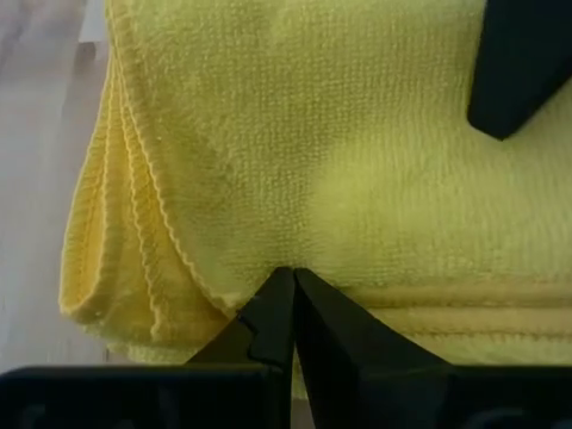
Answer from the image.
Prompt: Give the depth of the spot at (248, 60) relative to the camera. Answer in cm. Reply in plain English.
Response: That's 9.7 cm.

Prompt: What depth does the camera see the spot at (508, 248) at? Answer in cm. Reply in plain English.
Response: I'd say 10.4 cm.

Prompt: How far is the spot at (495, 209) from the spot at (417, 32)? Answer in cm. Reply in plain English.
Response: Around 4.9 cm, point to point.

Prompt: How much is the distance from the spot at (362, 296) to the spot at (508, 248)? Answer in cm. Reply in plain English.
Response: The distance is about 3.9 cm.

